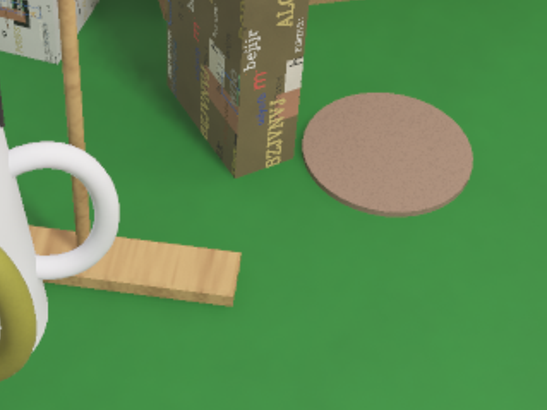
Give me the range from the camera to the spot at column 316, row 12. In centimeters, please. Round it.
81
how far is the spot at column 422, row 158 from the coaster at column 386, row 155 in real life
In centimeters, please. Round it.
2
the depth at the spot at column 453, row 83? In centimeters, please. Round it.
77
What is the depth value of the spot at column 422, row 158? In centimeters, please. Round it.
71
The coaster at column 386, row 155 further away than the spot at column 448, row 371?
Yes
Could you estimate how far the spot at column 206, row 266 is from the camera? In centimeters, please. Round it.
64
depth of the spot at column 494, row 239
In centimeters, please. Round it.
68
